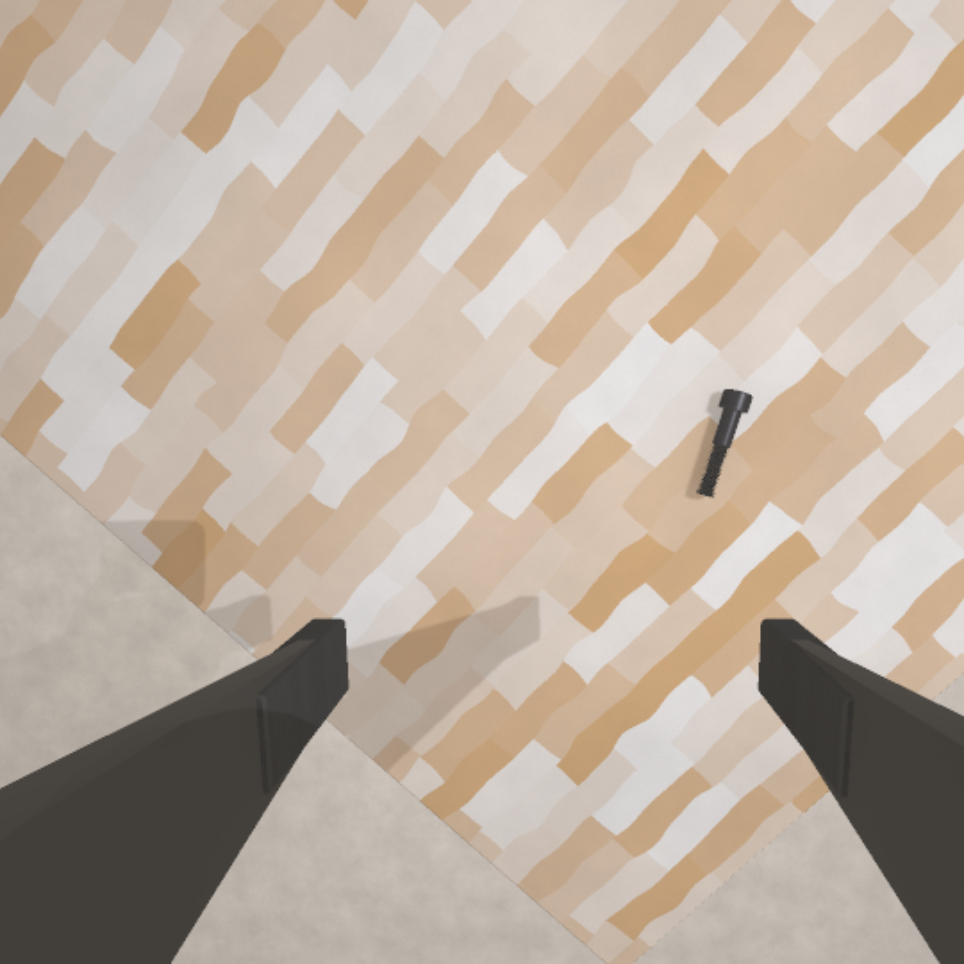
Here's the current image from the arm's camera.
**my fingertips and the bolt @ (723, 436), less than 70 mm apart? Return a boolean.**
False

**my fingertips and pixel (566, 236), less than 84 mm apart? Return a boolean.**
False

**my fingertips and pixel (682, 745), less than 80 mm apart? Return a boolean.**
False

